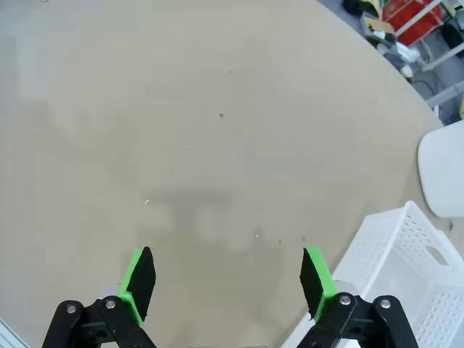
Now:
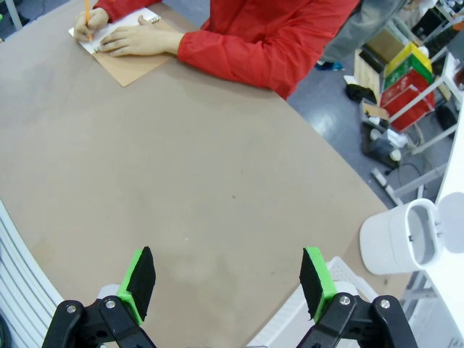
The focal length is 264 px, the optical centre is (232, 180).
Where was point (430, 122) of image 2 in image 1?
[436, 39]
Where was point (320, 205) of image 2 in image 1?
[361, 117]
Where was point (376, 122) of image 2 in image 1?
[382, 37]
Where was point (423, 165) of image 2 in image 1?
[435, 83]
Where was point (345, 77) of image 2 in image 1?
out of view
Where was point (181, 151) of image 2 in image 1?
[125, 57]
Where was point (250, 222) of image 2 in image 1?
[255, 153]
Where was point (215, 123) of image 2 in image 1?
[178, 10]
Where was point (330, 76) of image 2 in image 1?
out of view
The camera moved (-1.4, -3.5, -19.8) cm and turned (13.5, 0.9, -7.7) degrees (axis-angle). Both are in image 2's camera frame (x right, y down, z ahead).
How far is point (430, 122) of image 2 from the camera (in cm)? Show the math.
In image 1: (436, 39)
Lens distortion: too large to triangulate
Depth: about 217.7 cm
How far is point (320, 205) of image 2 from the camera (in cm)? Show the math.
In image 1: (361, 117)
Lens distortion: too large to triangulate
Depth: about 50.7 cm
